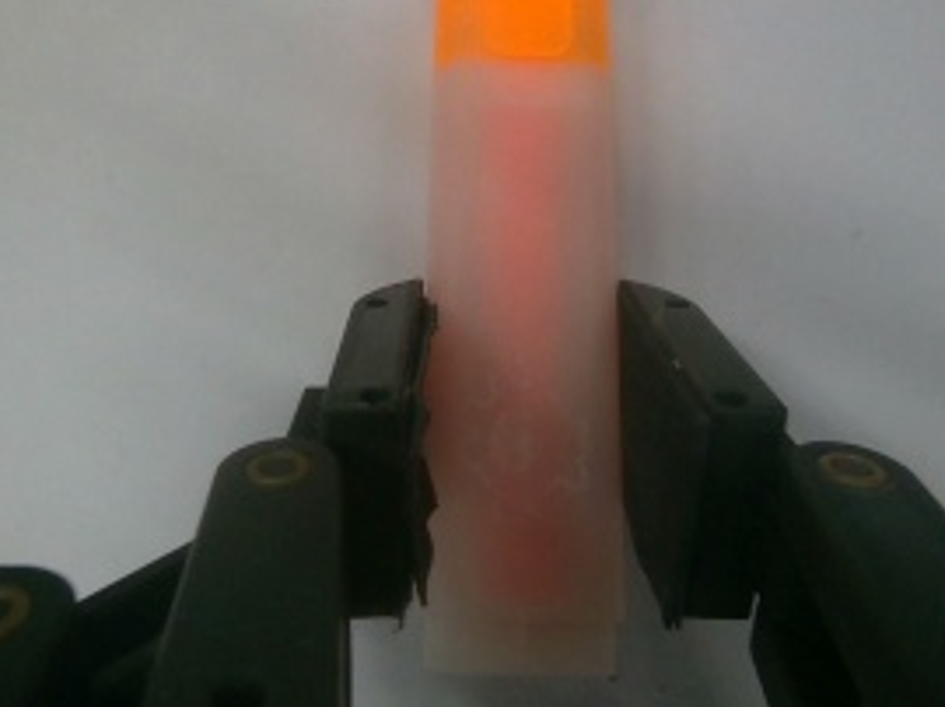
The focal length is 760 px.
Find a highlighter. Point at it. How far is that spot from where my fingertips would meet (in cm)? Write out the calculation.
Where the fingertips would meet: pixel (503, 351), depth ≈ 11.2 cm
Highlighter: pixel (523, 614), depth ≈ 8.0 cm
Forward = object depth - fingertip depth = 8.0 - 11.2 = -3.2 cm
Right of the fingertips ≈ 0.0 cm
Down from the fingertips ≈ 2.6 cm
Distance = √(forward² + right² + down²) = √((-3.2)² + 0.0² + 2.6²) = 4.1 cm
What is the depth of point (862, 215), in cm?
12.5
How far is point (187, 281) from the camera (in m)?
0.126
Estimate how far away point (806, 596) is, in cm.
6.6
